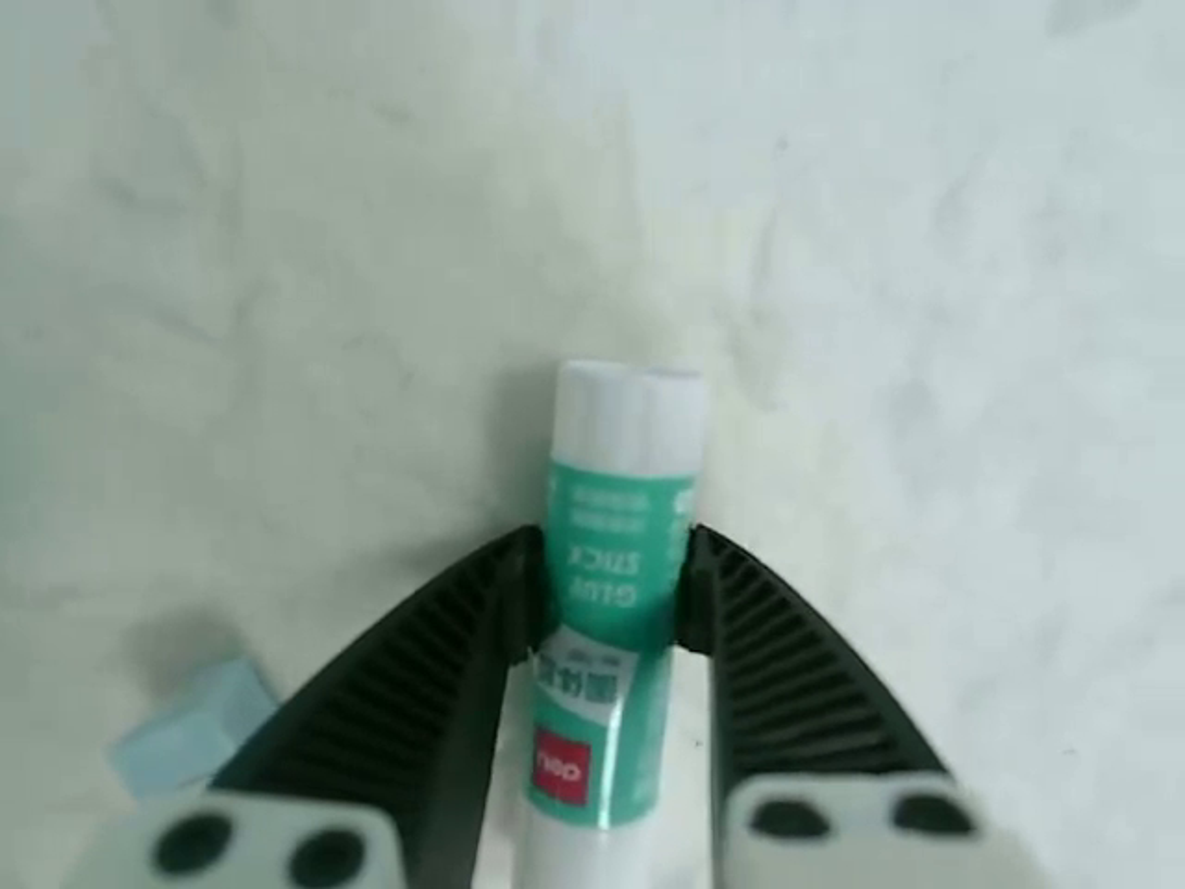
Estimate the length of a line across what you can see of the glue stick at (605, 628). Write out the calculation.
Real span ≈ 1.8 cm
Edges: (552, 624), (672, 635)
Apparent span = sqrt((672 - 552)^2 + (635 - 624)^2) = 121 px
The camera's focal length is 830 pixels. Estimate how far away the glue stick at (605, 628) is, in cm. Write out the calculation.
Distance = focal length * real span / apparent span = 830 * 1.8 / 121 = 12.3 cm
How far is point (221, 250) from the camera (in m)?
0.126
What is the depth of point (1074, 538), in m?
0.147
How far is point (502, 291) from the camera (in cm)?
12.9
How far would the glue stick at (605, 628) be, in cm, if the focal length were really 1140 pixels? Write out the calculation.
Distance = focal length * real span / apparent span = 1140 * 1.8 / 121 = 17.0 cm
